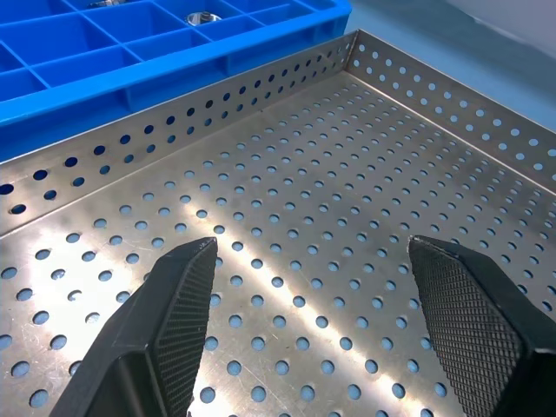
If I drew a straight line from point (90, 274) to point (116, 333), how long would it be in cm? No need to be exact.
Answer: About 14 cm apart.
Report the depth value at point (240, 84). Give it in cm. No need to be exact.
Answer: Around 26 cm.
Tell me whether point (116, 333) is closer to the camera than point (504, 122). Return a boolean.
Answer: True
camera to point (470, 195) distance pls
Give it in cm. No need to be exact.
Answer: 27 cm from the camera.
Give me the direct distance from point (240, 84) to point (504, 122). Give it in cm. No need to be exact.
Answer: About 23 cm.
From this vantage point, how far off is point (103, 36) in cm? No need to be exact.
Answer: Somewhere near 25 cm.
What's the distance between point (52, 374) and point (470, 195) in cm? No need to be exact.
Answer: That's roughly 30 cm.
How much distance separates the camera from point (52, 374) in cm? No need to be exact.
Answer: 15 cm from the camera.
